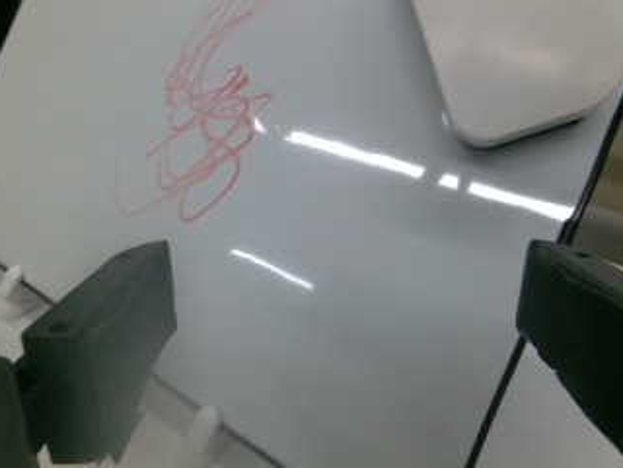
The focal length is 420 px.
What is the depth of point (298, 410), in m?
0.188
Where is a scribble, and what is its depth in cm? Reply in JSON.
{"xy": [203, 137], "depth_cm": 23.7}
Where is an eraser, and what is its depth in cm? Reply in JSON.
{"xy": [518, 67], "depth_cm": 17.0}
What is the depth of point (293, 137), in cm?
21.5
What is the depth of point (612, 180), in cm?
129.1
